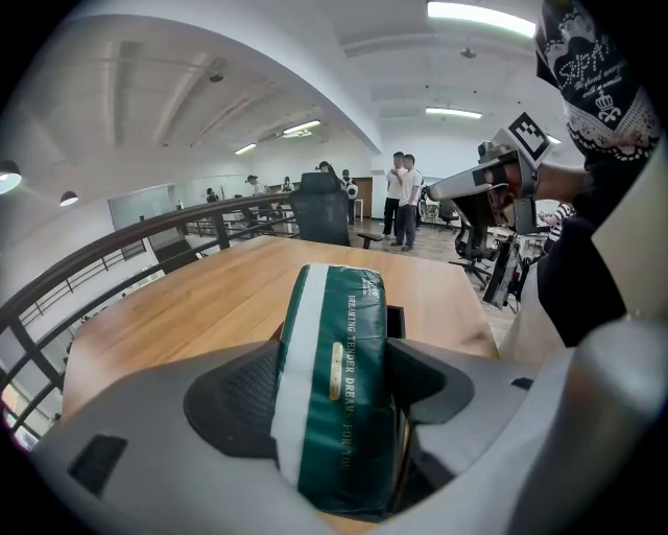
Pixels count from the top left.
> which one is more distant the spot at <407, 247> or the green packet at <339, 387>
The spot at <407, 247>.
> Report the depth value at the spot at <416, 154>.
3.49 m.
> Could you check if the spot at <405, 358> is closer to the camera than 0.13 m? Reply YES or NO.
YES.
